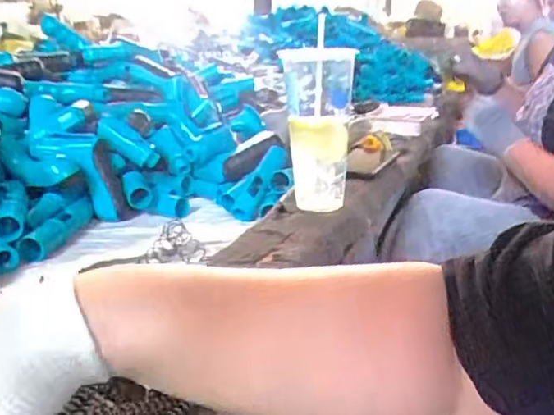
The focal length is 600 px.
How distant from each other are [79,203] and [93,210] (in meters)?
0.021

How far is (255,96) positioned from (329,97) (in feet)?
2.942

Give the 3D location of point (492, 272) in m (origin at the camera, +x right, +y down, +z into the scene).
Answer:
(0.109, 0.033, 0.298)

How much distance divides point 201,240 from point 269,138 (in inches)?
13.15

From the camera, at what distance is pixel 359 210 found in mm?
753

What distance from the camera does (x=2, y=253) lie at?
2.191 ft

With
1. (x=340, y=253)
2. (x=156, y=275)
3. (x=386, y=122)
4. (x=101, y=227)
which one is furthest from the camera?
(x=386, y=122)

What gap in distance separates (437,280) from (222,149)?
678mm

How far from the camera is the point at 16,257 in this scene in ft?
2.225

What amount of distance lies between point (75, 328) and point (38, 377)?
2.2 centimetres

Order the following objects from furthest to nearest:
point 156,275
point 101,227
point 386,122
point 386,122, point 101,227, point 156,275

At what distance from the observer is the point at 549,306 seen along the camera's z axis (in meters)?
0.271

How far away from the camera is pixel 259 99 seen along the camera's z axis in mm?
1626

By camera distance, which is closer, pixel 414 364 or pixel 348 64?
pixel 414 364

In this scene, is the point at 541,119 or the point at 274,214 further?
the point at 541,119

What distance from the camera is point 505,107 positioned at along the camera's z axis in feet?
4.671

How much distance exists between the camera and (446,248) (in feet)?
4.090

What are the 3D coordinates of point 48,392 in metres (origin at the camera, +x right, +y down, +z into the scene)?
(-0.090, 0.073, 0.244)

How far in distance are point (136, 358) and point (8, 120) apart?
2.554 feet

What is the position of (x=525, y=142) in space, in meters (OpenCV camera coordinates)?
(0.563, -0.148, 1.336)

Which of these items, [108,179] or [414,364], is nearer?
[414,364]

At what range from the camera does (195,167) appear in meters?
0.939

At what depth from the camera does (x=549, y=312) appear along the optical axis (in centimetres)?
27.1
